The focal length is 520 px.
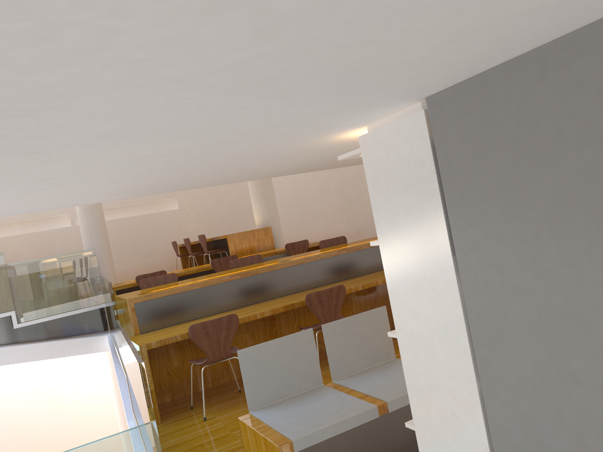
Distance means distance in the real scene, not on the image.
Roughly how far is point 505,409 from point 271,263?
3964 mm

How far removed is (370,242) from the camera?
185 cm

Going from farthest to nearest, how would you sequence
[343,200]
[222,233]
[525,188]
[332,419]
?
[222,233] > [343,200] > [332,419] > [525,188]

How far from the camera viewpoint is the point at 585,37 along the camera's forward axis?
1057mm

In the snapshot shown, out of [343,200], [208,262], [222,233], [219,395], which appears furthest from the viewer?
[222,233]

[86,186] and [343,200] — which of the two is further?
[343,200]

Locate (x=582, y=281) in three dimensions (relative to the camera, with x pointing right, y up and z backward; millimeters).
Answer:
(622, -123, -1155)

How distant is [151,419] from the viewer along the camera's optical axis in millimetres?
2749

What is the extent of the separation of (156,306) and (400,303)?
10.3ft

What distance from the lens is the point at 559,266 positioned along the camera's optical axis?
120cm

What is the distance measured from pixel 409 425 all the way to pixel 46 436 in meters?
10.2

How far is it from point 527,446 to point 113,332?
5.01 metres

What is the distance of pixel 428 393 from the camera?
1713 millimetres

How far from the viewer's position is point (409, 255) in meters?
1.67

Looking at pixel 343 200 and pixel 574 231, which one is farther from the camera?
pixel 343 200

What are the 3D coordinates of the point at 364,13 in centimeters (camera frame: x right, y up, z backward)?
(9, 31, -76)

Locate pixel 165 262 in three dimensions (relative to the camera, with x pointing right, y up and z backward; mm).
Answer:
(-2934, -792, -11237)

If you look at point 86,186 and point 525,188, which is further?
point 86,186

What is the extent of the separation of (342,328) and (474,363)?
1.56 m

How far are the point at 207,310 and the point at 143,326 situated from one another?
1.85ft

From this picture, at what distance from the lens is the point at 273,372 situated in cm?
282

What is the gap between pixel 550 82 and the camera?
1139 millimetres

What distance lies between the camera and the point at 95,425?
10.4 meters
